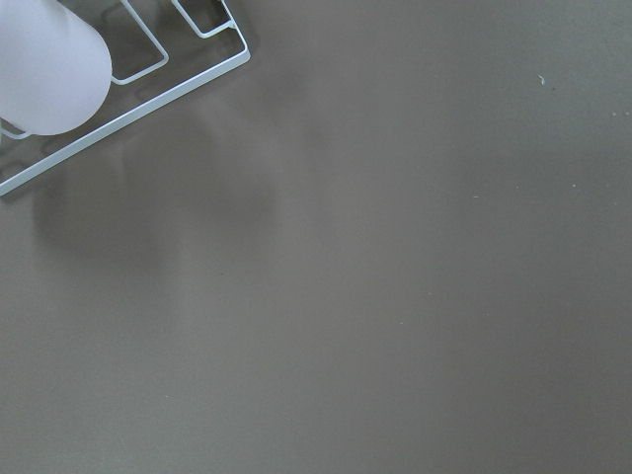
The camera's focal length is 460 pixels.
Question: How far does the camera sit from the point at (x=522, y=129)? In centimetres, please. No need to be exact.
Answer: approx. 35 centimetres

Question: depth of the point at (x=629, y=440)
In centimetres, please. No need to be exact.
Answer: approx. 33 centimetres

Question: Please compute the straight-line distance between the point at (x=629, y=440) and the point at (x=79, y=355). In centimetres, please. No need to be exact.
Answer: approx. 41 centimetres

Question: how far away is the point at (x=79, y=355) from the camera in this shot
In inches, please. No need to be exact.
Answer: approx. 14 inches

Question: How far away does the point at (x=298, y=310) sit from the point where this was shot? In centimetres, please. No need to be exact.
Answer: approx. 34 centimetres

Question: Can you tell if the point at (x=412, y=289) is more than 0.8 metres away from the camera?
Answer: nope

